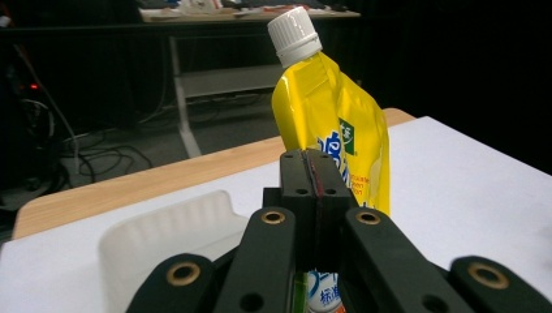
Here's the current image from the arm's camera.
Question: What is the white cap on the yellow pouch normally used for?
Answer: It closes the pouch so the contents don't spill out.

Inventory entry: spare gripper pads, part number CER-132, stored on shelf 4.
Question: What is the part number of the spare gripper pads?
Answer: CER-132

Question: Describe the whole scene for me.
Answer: A black gripper reaches over a table with a white surface and a light wooden edge, in front of a yellow pouch with a white cap. A pale plastic tray sits to the left. Behind the table is a dark area with another table and some loose cables on the floor.

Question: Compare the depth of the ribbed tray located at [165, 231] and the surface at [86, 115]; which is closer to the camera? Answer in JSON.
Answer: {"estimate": "ribbed tray located at [165, 231]"}

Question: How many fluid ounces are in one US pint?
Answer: 16 fluid ounces

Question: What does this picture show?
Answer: It shows a black gripper in front of a yellow, white-capped pouch on a table, with a pale plastic tray beside it.

